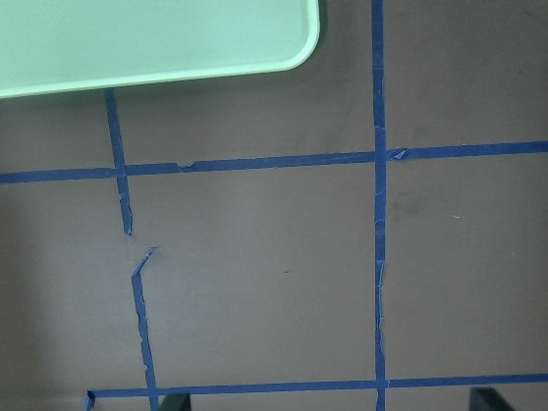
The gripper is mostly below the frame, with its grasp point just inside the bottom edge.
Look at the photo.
1. The rectangular mint-green tray @ (144, 45) is the target. How far do I shift sideways and vertically to align? Use centimetres.
left: 14.4 centimeters, up: 19.9 centimeters
2. How far must the end effector move forward until its tips are level with the rectangular mint-green tray @ (144, 45)? Use centimetres.
25.6 centimeters
